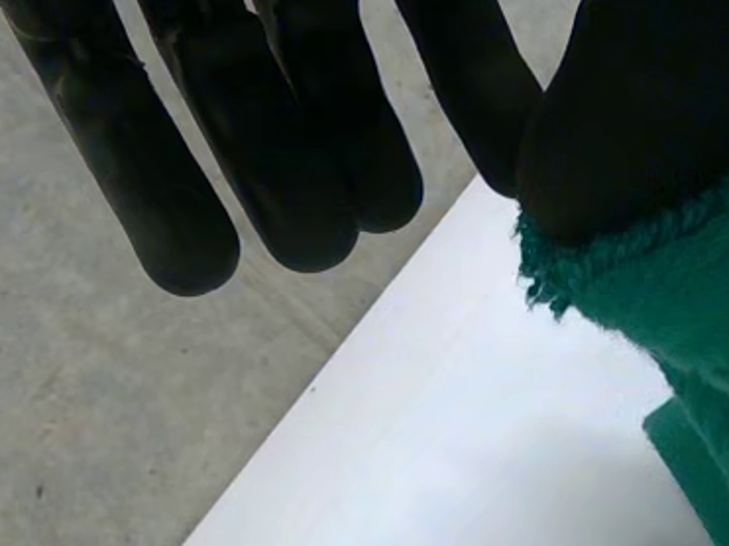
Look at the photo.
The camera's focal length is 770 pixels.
Depth difference? the surface at (297,307) vs. the surface at (352,493). In inches, please. Round it.
Answer: 8 in
The surface at (28,415) is how far from the camera, in inches? Round it.
Answer: 20 in
Say which is more distant from the camera: the surface at (490,438) or the surface at (99,539).
Answer: the surface at (99,539)
